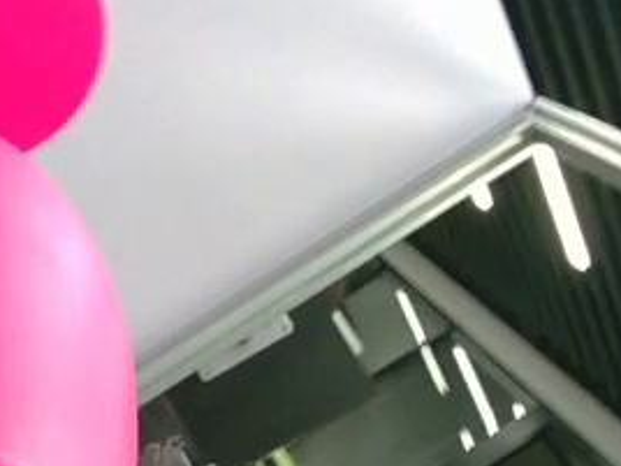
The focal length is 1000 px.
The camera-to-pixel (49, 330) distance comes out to 11.3 cm.
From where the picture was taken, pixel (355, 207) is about 97.2 cm away.
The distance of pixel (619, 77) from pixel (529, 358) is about 180.1 cm.
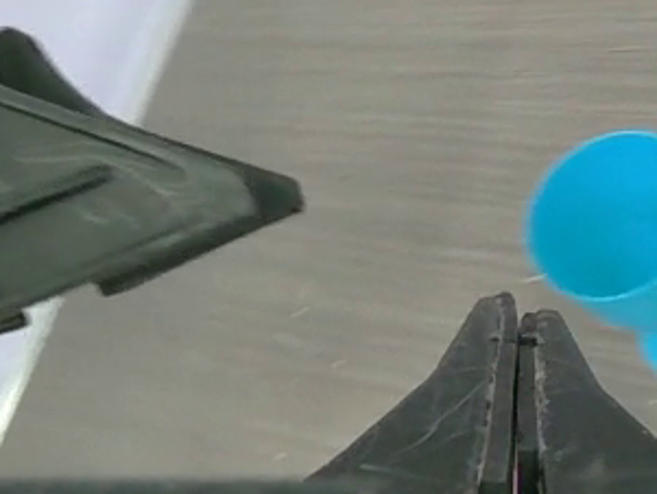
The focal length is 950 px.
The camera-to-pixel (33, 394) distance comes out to 81.8 cm.
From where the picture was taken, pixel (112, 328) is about 79.8 cm away.
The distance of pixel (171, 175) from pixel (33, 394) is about 61.0 cm.
